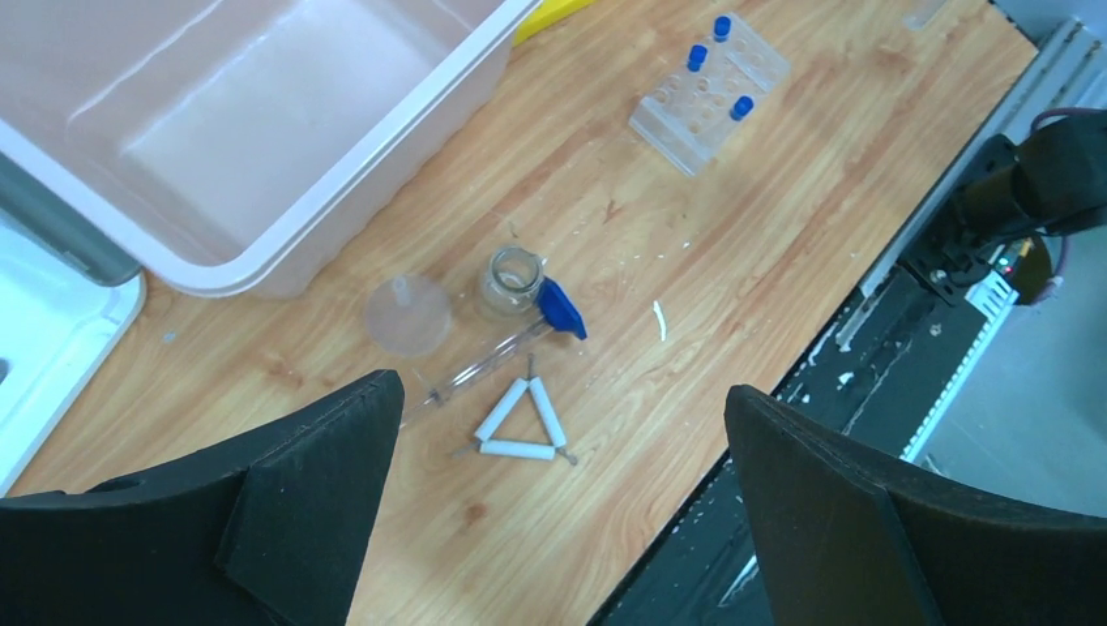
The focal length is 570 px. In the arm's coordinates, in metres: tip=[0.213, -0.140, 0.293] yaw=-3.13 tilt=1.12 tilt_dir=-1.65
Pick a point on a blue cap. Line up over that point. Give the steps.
Blue cap: at (561, 309)
Spot straight below the gripper: (497, 429)
Offset right in the picture ≈ 0.040 m
Offset up in the picture ≈ 0.085 m
Picture right, in the arm's axes = (cos(yaw), sin(yaw)) = (cos(-3.13), sin(-3.13)) = (-1.000, -0.012)
Picture up, in the arm's axes = (-sin(yaw), cos(yaw)) = (0.012, -1.000)
Move = offset right × picture right + offset up × picture up = 0.040 × (-1.000, -0.012) + 0.085 × (0.012, -1.000) = (-0.039, -0.085) m
Goal = tip + move = (0.213, -0.140) + (-0.039, -0.085) = (0.174, -0.225) m
Distance to move = √((-0.039)² + (-0.085)²) = 0.094 m
Lined up before the move (within 0.02 m)? 0.094 ≥ 0.02, so no
